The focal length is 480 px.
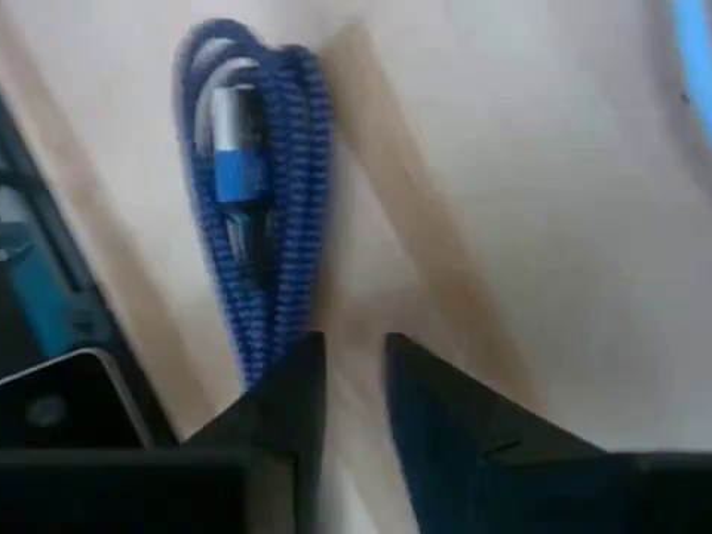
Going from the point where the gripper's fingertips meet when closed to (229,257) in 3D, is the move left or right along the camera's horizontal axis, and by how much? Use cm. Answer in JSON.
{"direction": "left", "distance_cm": 2.8}

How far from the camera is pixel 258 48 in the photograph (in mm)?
91

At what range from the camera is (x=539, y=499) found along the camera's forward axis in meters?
0.050

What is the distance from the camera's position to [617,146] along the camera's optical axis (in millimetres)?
74

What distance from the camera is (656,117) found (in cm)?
7.1

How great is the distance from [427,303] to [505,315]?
0.013 m

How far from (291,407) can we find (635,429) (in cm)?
5.7

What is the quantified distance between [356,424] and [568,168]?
6.5 centimetres

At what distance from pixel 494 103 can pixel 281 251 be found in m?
0.048

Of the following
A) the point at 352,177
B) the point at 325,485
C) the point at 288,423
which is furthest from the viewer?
the point at 325,485

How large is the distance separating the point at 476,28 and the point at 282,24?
1.40 inches

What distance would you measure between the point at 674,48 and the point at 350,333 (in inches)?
2.70

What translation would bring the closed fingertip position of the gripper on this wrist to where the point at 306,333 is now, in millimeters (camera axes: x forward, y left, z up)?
(-6, 11, 5)

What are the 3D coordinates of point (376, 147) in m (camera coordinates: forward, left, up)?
(0.087, -0.003, 0.021)

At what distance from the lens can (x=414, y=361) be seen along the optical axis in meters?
0.091

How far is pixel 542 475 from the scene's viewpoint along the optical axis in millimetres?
50

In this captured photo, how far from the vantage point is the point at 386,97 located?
0.276ft

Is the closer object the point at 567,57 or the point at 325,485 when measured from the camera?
the point at 567,57

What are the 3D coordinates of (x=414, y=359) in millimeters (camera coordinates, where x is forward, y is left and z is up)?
(91, -11, -17)

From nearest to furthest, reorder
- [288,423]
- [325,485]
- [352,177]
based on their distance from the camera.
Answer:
1. [288,423]
2. [352,177]
3. [325,485]

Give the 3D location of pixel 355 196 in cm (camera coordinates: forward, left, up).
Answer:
(9.2, 0.0, 1.3)

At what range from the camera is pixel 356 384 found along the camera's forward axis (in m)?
0.102

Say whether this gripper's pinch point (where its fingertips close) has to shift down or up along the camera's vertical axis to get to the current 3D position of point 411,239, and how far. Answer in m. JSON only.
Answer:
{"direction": "up", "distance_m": 0.024}

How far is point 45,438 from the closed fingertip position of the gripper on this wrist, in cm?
9.2

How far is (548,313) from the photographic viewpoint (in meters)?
0.083

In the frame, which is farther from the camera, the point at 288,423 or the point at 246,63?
the point at 246,63
